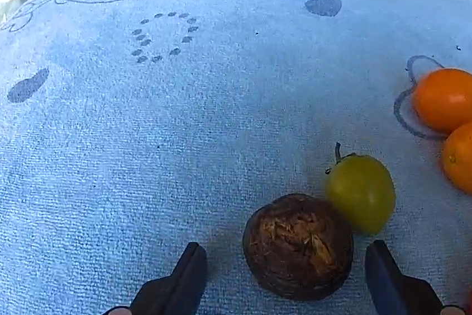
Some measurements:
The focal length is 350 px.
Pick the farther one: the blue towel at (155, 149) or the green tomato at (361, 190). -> The blue towel
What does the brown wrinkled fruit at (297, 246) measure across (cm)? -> 4.0cm
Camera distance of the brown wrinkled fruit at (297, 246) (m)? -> 0.112m
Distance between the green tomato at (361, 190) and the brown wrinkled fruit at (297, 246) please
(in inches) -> 1.3in
